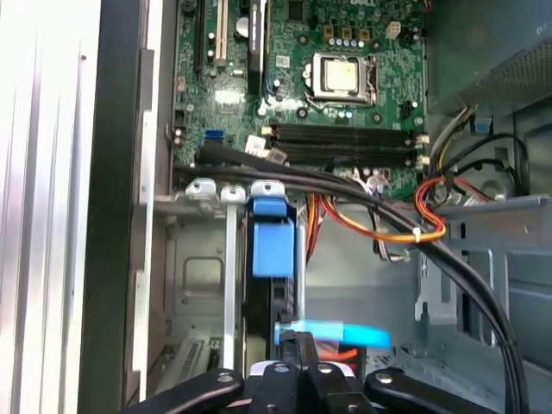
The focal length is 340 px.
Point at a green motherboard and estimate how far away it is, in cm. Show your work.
Pixel: (213, 99)
Edges: (175, 81), (423, 81)
Size in the image = 423 - 175 = 248 px
Physical size: about 24.6 cm
Distance = focal length * physical size / size in the image = 340 * 24.6 / 248 = 33.7 cm
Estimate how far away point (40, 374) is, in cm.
30.0
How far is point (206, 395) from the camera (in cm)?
9.4
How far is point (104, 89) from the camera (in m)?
0.154
